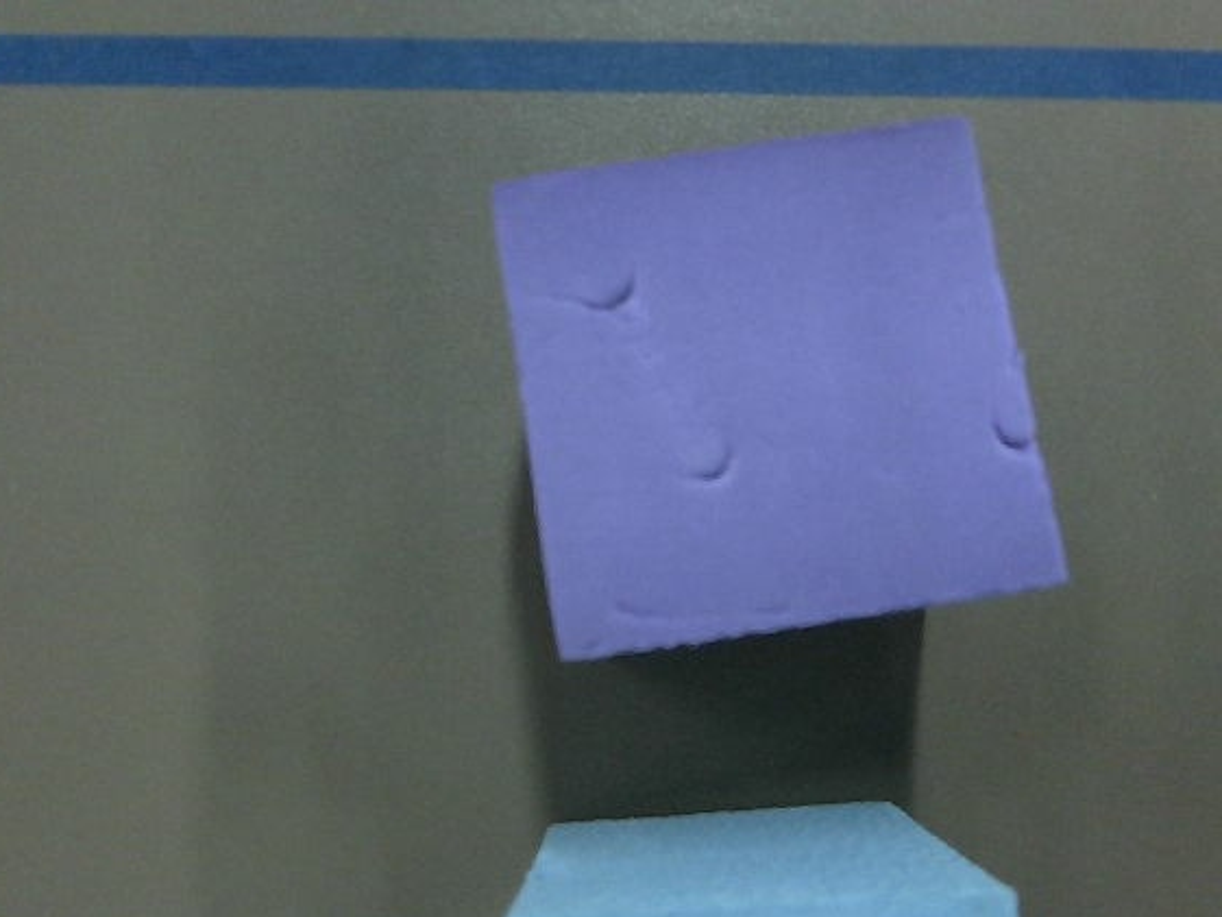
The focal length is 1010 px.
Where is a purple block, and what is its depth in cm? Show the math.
Location: (776, 401)
Edges: (527, 422), (1017, 350)
Span in pixels = √((1017 − 527)² + (422 − 350)²) = 495 px
Physical span ≈ 6.0 cm
Distance from the camera = focal length × physical span / span in pixels = 1010 × 6.0 / 495 = 12.2 cm
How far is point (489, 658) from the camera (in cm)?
17.8
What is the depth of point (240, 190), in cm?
18.8
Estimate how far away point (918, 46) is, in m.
0.190
